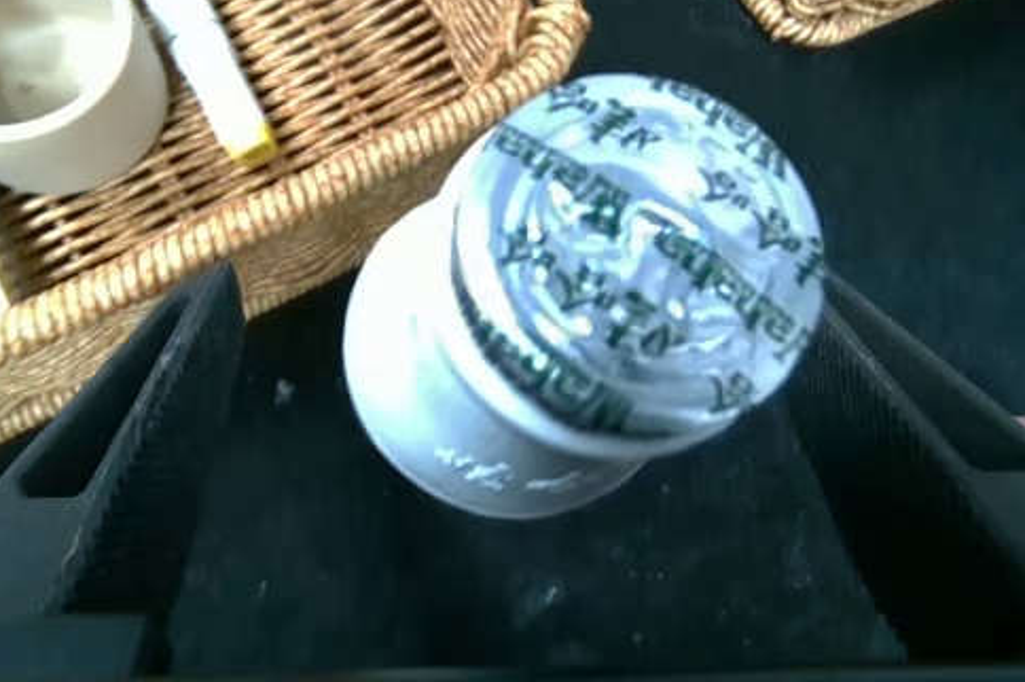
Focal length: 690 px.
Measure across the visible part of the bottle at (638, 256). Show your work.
Actual size ≈ 6.4 cm
Edge pixels: (376, 442), (782, 155)
Size in the image = √((782 − 376)² + (442 − 155)²) = 497 px
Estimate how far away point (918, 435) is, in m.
0.078
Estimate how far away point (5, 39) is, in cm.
17.7
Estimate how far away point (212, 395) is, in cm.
10.3
